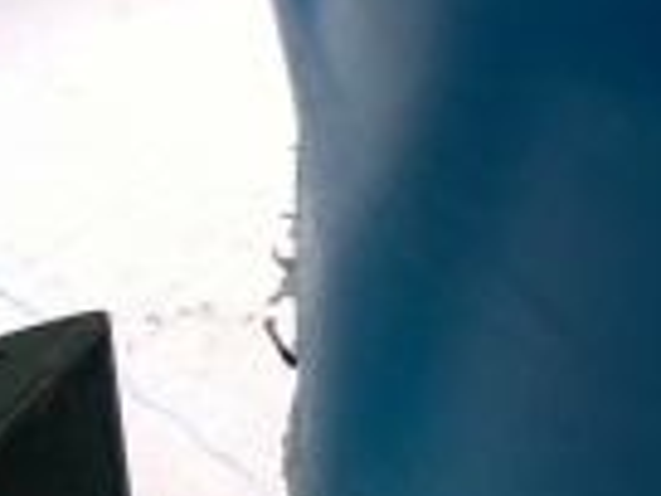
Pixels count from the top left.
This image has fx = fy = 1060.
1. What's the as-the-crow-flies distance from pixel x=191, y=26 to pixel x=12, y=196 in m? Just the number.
0.11
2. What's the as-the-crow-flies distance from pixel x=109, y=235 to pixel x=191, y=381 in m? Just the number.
0.06
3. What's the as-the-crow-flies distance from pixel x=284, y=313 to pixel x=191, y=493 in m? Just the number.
0.05
